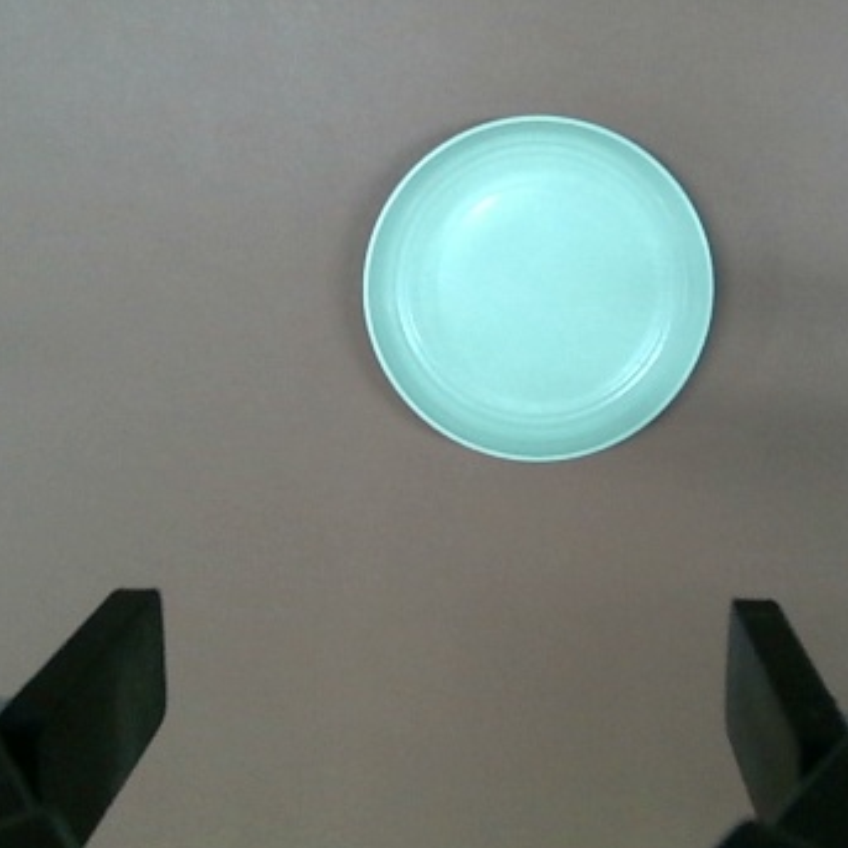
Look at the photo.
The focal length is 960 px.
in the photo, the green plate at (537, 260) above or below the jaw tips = above
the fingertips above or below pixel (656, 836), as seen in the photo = above
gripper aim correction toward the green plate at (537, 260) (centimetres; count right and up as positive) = [3, 4]
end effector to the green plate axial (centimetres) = 41
